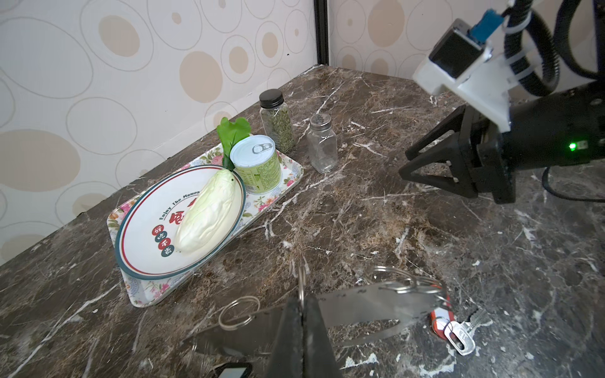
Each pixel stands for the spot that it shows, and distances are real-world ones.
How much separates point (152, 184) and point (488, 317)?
0.554m

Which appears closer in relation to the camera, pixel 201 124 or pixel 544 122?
pixel 544 122

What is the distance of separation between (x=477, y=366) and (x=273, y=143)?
33.9cm

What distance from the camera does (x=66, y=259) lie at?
340mm

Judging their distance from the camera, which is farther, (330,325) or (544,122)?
(330,325)

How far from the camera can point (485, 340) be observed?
20.4 centimetres

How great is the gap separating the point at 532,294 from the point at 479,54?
234 mm

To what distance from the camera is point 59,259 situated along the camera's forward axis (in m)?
0.343

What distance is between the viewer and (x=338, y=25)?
0.668 metres

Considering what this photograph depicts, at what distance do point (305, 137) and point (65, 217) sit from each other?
50.3 centimetres

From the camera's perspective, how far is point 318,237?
300 mm

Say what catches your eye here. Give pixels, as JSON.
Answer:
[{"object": "keyring", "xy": [377, 305]}]

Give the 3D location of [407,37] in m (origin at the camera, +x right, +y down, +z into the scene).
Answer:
(0.289, -0.379, 0.564)

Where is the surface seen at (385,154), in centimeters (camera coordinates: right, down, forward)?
(15.7, -6.0, 38.7)

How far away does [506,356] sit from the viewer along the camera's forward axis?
195 mm

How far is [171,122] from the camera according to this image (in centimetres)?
49.8

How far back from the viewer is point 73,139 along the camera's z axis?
0.389 metres

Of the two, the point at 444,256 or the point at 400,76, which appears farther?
the point at 400,76
